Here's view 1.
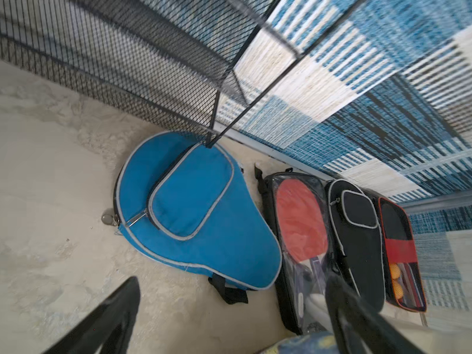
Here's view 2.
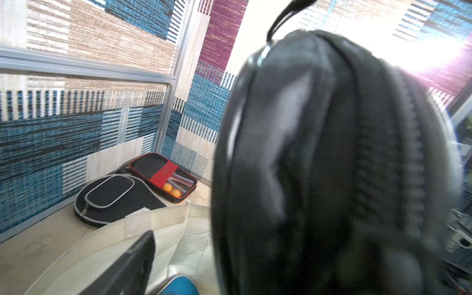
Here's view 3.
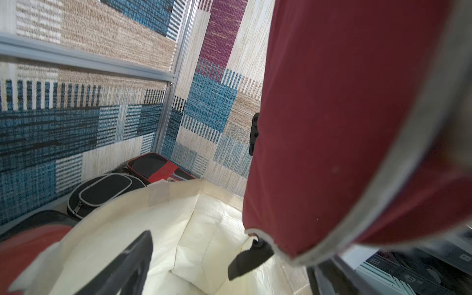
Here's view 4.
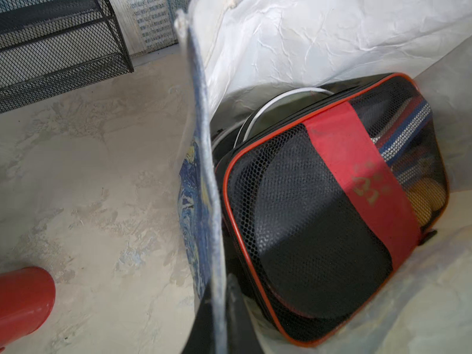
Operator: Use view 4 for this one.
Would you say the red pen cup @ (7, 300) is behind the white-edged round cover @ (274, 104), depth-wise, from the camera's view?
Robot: Yes.
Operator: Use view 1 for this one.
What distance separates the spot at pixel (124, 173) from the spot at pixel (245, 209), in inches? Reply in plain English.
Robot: I get 7.5 inches.
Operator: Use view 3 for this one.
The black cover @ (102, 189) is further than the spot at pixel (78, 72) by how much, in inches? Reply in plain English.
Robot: 3.7 inches.
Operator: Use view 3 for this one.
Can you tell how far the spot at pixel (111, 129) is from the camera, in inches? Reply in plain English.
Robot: Approximately 22.5 inches.
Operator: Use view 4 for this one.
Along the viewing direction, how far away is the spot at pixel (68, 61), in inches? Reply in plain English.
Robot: 13.8 inches or so.
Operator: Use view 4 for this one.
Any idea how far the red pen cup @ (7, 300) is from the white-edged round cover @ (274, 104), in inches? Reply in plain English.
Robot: Somewhere around 15.5 inches.
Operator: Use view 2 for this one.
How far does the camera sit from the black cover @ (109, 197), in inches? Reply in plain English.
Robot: It's roughly 20.0 inches from the lens.
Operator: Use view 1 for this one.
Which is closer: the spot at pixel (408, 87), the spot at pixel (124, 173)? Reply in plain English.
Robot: I'd say the spot at pixel (124, 173).
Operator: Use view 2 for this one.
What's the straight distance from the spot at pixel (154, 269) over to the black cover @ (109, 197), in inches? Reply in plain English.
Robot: It comes to 21.9 inches.
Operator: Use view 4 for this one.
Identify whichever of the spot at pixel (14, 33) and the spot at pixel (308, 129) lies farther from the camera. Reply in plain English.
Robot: Probably the spot at pixel (14, 33).
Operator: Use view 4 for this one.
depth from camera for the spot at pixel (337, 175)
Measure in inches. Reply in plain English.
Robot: It's 7.0 inches away.
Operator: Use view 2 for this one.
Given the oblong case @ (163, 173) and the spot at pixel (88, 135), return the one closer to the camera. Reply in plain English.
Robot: The spot at pixel (88, 135) is nearer.
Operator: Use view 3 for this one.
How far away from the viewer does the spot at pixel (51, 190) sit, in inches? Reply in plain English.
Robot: I'd say 18.2 inches.
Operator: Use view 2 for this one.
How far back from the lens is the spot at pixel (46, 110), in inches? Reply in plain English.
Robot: 14.8 inches from the camera.
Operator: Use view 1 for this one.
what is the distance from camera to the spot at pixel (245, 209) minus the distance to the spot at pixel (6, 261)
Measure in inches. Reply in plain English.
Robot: Around 5.3 inches deeper.
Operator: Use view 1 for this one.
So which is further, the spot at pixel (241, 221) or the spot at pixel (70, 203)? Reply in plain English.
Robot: The spot at pixel (241, 221) sits farther back.
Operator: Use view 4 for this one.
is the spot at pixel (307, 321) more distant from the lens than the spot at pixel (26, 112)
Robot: No.
